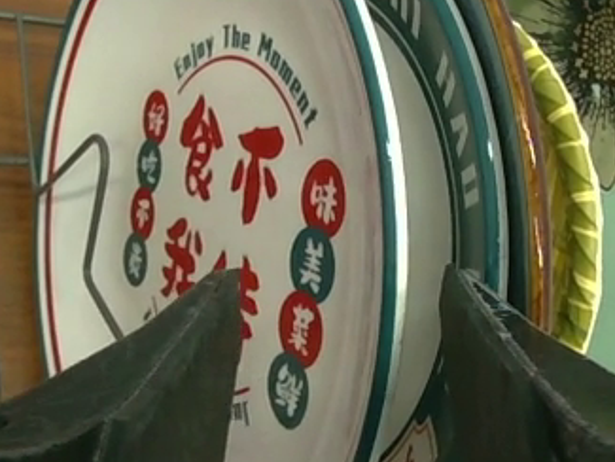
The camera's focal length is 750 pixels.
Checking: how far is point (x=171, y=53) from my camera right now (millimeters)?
Point (x=171, y=53) sits about 206 millimeters away.
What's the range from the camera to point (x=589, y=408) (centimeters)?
Around 7.7 centimeters.
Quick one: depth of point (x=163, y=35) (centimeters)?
I'd say 20.6 centimeters.
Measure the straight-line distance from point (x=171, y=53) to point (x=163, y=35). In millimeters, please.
6 millimeters
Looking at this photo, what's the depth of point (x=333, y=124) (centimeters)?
Approximately 15.1 centimeters.
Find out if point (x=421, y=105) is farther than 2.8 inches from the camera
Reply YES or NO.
YES
